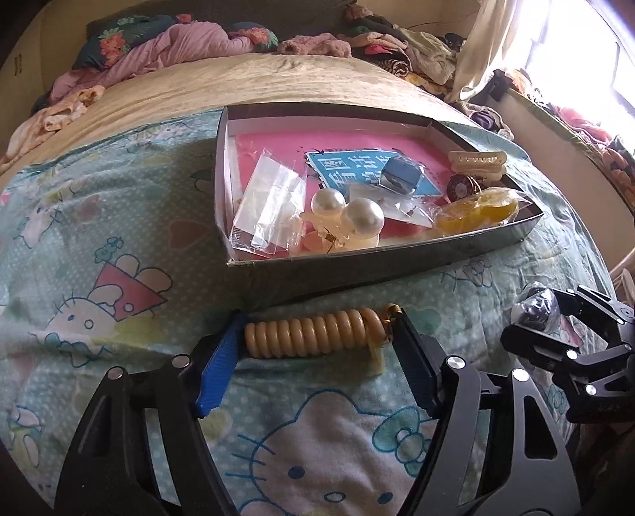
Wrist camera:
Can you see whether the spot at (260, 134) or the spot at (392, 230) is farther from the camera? the spot at (260, 134)
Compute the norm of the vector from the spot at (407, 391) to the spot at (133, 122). 490 mm
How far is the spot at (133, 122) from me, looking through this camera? 279 mm
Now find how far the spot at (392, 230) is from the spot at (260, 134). 186 mm
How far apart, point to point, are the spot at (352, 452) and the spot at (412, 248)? 102 mm
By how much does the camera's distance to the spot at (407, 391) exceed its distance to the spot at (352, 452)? 21 mm
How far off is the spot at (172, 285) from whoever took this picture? 122 mm
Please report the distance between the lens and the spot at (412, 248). 114 mm
